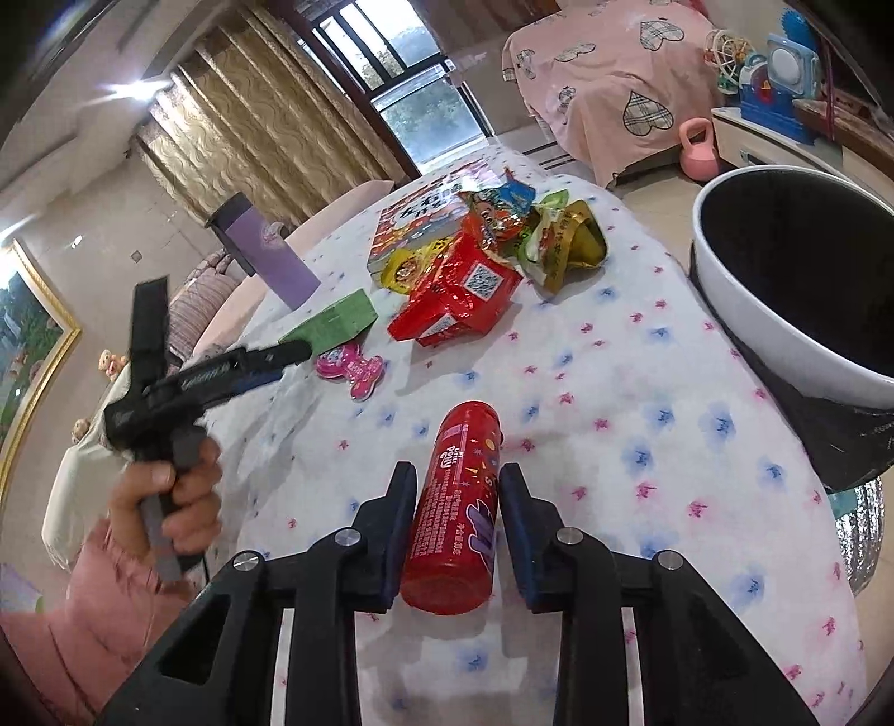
Determine whether the red snack can at <459, 502> is wider than 5 cm. Answer yes or no.
Answer:
No.
Depth of the pink wrapper at <351, 366> from the viewer? No need to be exact. Reply in plain English.
Answer:
Maybe 27 cm.
Which is more close to camera, the book at <413, 223> or the green carton at <334, 324>? Reply in plain English.
Answer:
It looks like the green carton is nearer.
